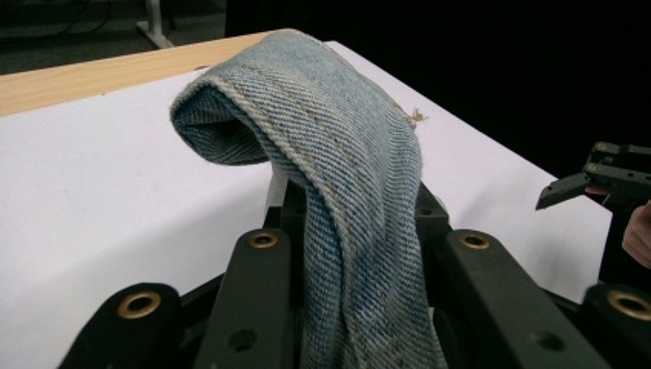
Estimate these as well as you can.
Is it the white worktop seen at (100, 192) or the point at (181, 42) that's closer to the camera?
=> The white worktop seen at (100, 192).
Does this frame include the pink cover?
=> Nope.
